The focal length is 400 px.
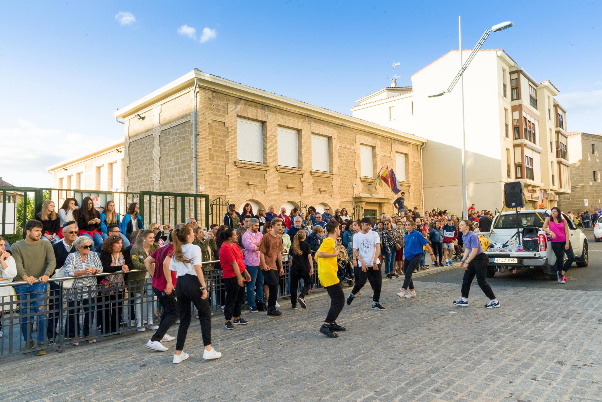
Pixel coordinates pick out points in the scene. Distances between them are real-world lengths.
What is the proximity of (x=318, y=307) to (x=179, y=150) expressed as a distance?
405 inches

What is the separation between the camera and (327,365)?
463 centimetres

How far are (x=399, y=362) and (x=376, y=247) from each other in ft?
9.35

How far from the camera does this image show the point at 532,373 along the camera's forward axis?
425 cm

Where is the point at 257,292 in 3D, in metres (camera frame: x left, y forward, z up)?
(0.88, 7.99, -1.84)

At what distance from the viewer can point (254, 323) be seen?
6836 mm

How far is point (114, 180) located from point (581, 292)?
79.1ft

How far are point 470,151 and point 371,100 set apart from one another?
11219mm

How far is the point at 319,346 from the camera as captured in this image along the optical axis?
5.40 meters

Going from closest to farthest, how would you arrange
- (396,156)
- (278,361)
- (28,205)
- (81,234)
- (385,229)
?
(278,361) → (81,234) → (28,205) → (385,229) → (396,156)

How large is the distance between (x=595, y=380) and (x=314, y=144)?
16.7 m

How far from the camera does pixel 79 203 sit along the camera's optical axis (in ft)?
30.6

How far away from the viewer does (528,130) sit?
29.6 m

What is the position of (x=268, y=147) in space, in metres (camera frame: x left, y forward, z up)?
(1.42, 17.39, 2.36)

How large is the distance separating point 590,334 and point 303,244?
15.8ft

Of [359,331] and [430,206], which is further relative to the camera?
[430,206]

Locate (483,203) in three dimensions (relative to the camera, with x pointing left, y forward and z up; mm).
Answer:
(-12220, 26562, -146)

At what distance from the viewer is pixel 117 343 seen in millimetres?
5891

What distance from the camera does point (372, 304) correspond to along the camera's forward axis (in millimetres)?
7805

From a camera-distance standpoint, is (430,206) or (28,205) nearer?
(28,205)

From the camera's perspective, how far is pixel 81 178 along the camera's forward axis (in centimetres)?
2850

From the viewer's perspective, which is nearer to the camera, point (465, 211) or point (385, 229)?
point (385, 229)

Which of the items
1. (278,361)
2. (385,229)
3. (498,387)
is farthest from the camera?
(385,229)
